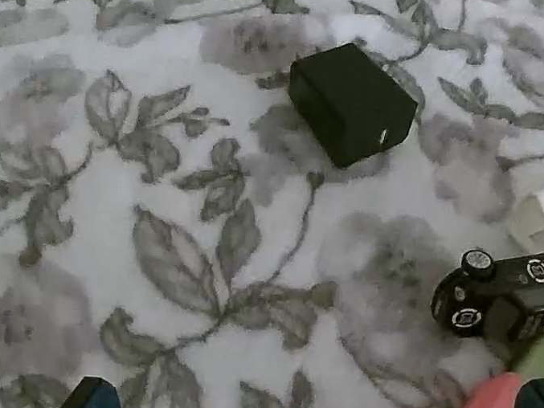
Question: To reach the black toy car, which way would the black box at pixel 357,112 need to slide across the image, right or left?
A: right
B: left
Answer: A: right

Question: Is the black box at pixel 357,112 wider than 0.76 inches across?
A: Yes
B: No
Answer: A: Yes

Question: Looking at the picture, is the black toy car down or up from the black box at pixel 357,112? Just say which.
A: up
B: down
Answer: B: down

